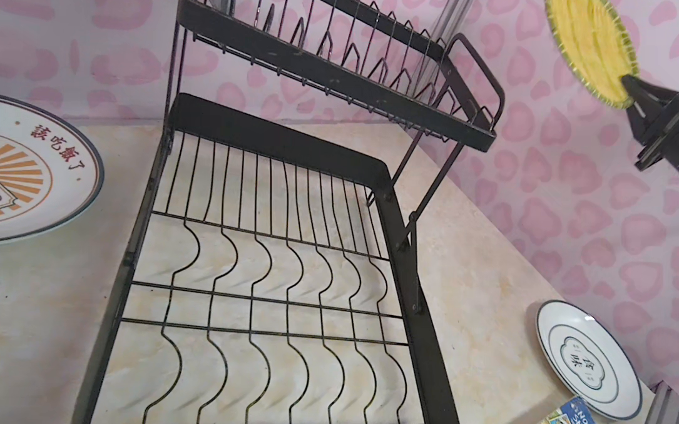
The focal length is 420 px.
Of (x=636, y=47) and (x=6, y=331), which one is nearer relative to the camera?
(x=6, y=331)

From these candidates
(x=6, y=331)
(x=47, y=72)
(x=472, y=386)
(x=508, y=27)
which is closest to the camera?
(x=6, y=331)

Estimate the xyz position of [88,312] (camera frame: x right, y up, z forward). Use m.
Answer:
(-0.208, -0.084, 0.403)

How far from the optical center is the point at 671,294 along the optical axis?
61.9 cm

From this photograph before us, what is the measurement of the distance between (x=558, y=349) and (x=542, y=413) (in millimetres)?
131

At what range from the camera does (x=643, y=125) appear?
0.467 meters

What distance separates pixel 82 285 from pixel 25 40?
0.266 metres

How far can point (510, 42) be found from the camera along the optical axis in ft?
2.584

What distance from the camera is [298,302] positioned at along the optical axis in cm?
46.1

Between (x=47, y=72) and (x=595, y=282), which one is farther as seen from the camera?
(x=595, y=282)

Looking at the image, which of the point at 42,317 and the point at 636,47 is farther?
the point at 636,47

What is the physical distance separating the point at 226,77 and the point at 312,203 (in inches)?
9.00

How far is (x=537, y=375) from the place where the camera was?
530 millimetres

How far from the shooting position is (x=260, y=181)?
1.934 feet

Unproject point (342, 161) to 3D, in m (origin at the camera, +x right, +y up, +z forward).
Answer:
(0.009, 0.066, 0.636)

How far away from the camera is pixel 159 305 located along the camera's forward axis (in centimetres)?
41.2

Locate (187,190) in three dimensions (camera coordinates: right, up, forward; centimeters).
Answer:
(-16.5, 1.9, 52.9)

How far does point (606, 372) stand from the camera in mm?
579

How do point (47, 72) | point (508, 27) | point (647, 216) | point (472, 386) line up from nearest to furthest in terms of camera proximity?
1. point (472, 386)
2. point (47, 72)
3. point (647, 216)
4. point (508, 27)

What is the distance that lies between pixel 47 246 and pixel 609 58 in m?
0.648

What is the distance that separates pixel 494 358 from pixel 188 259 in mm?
388

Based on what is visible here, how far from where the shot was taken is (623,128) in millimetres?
654

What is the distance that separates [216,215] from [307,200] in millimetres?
127
